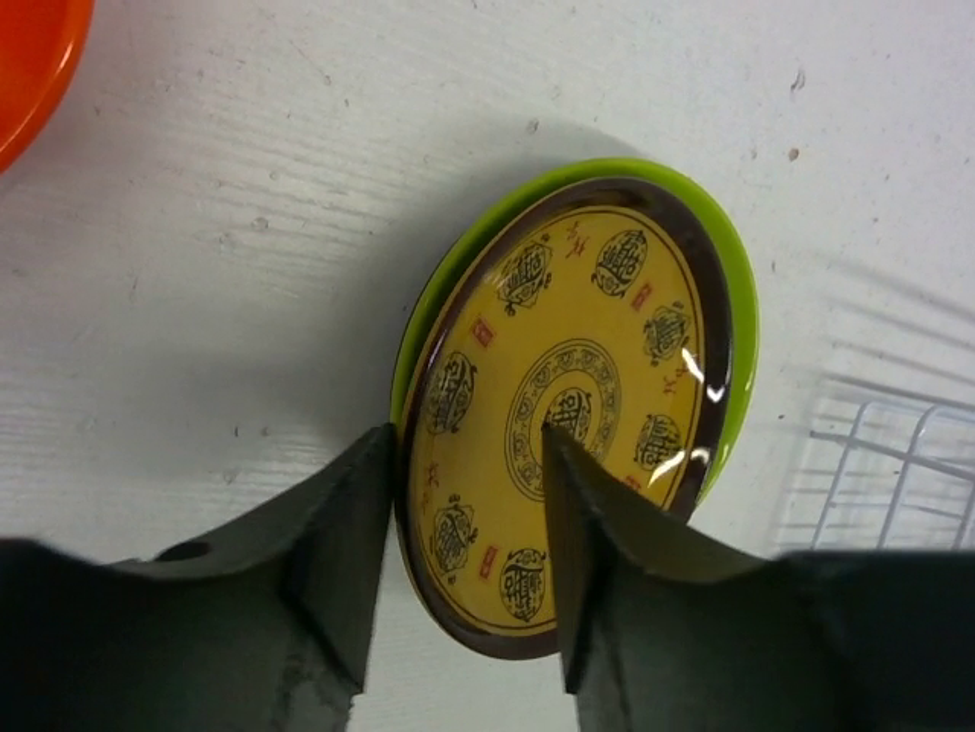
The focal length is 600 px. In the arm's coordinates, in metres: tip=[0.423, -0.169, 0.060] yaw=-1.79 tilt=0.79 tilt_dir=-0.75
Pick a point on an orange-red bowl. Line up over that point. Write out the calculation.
Orange-red bowl: at (41, 31)
Going straight down, the gripper lands at: (441, 452)
Offset right in the image ~ -0.076 m
Offset up in the image ~ 0.087 m
Image right, in the arm's axes = (cos(yaw), sin(yaw)) = (cos(-1.79), sin(-1.79)) = (-0.217, -0.976)
Image up, in the arm's axes = (-sin(yaw), cos(yaw)) = (0.976, -0.217)
Move = offset right * image right + offset up * image up = -0.076 * (-0.217, -0.976) + 0.087 * (0.976, -0.217) = (0.101, 0.055) m
Goal = tip + move = (0.423, -0.169) + (0.101, 0.055) = (0.524, -0.114) m
Length of the move = sqrt(0.101**2 + 0.055**2) = 0.115 m
Lined up to begin with (within 0.02 m)? 0.115 >= 0.02, so no
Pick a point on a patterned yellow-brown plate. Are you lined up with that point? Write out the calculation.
Patterned yellow-brown plate: at (587, 321)
Going straight down, the gripper lands at: (441, 452)
Offset right in the image ~ 0.052 m
Offset up in the image ~ 0.033 m
Image right, in the arm's axes = (cos(yaw), sin(yaw)) = (cos(-1.79), sin(-1.79)) = (-0.217, -0.976)
Image up, in the arm's axes = (-sin(yaw), cos(yaw)) = (0.976, -0.217)
Move = offset right * image right + offset up * image up = 0.052 * (-0.217, -0.976) + 0.033 * (0.976, -0.217) = (0.021, -0.058) m
Goal = tip + move = (0.423, -0.169) + (0.021, -0.058) = (0.444, -0.227) m
Length of the move = sqrt(0.021**2 + (-0.058)**2) = 0.062 m
Lined up (within 0.02 m)? 0.062 >= 0.02, so no
